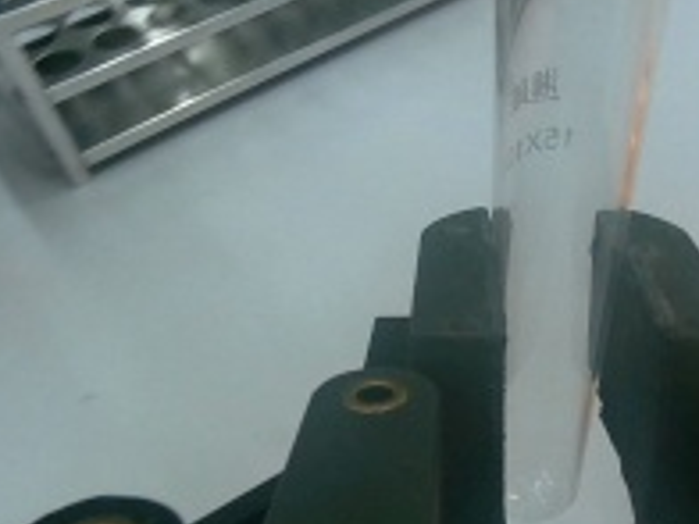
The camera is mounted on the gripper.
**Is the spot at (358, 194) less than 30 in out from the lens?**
yes

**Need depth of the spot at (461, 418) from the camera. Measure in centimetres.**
7.7 cm

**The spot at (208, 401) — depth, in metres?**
0.249 m

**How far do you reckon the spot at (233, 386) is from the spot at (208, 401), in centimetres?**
0.8 cm

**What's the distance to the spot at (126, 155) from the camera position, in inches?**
13.6 in

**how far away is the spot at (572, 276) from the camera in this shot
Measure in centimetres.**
8.3 cm

